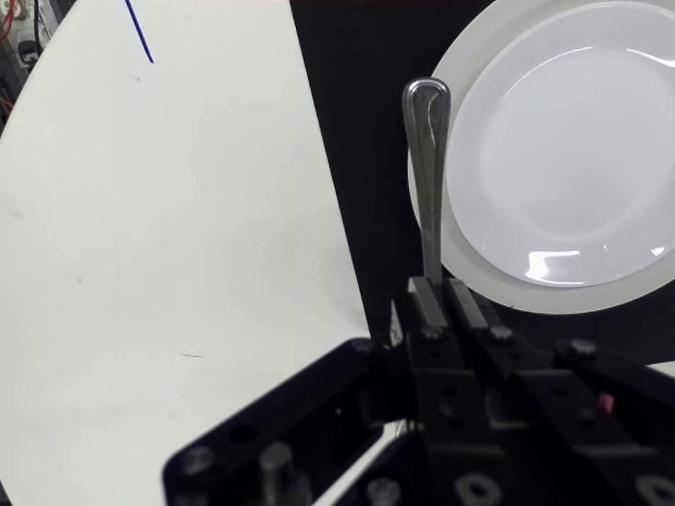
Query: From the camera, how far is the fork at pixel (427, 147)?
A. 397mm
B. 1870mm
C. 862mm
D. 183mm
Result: D
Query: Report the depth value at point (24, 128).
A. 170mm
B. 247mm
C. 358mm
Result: C
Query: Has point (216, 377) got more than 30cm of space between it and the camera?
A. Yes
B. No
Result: A
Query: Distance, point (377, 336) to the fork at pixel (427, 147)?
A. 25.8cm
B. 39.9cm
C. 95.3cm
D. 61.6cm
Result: A
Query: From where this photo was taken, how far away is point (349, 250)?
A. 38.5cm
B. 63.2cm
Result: A
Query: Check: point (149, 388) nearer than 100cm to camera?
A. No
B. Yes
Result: B
